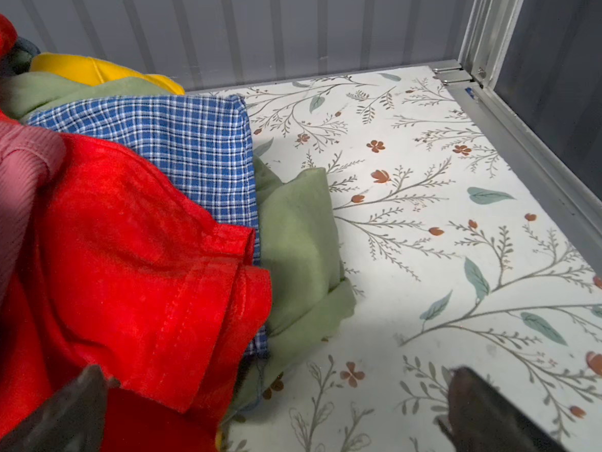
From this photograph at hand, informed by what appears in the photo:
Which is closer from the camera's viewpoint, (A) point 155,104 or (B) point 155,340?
(B) point 155,340

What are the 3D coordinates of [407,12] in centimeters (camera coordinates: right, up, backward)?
(12.9, 24.6, -40.6)

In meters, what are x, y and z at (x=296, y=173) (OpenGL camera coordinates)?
(-0.005, 0.045, -0.304)

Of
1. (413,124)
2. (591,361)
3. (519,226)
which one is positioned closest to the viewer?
(591,361)

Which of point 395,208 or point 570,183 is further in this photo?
point 570,183

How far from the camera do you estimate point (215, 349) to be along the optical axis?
14.1 cm

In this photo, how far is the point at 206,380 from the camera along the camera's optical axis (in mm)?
144

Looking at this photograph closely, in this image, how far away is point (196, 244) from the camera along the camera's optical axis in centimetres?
16.5

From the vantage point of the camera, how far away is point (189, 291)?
132 mm

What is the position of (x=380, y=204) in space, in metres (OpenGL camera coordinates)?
(0.062, 0.017, -0.276)

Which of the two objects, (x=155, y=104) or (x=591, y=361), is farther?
(x=591, y=361)

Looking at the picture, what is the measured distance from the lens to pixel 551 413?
7.33 inches

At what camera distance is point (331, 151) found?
0.319 metres

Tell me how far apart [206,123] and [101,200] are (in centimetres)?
6.8

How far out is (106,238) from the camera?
0.443 ft

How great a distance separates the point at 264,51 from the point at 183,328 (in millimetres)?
384

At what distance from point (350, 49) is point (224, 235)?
0.351m

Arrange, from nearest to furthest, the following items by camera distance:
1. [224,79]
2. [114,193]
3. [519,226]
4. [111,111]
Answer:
[114,193] → [111,111] → [519,226] → [224,79]

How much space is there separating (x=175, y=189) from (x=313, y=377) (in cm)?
12.1

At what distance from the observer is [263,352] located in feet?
0.574

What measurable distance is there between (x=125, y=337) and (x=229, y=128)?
0.361ft

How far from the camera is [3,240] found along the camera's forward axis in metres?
0.115

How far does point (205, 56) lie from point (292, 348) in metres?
0.374
